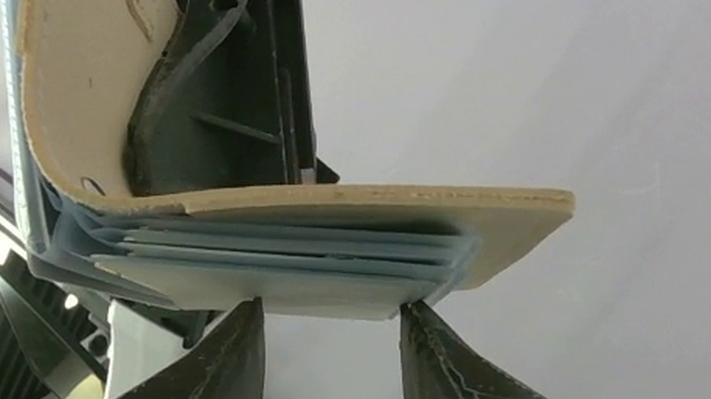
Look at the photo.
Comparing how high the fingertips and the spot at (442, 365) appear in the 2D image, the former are higher.
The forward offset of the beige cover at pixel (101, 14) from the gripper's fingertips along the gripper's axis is 4.2 centimetres.
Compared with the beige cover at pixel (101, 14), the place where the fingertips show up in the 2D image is lower.
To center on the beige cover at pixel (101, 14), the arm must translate left.
